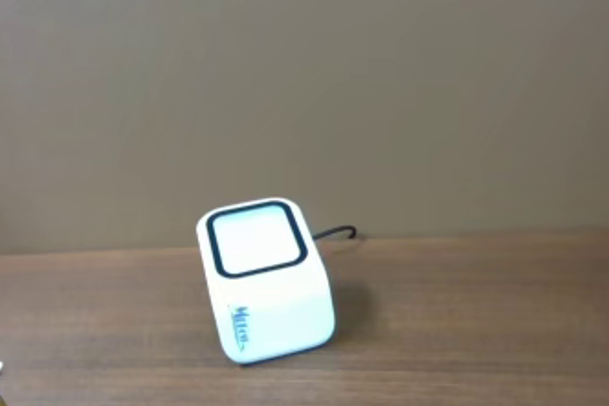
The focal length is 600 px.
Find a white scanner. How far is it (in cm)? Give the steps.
Pixel: (261, 259)
Edge pixels: (210, 290), (323, 267)
Apparent size = √((323 - 210)² + (290 - 267)²) = 115 px
Real size ≈ 8.6 cm
Depth = focal length · real size / apparent size = 600 · 8.6 / 115 = 44.9 cm
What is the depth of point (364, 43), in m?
0.550
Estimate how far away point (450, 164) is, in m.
0.592
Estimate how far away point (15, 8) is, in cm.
58.4
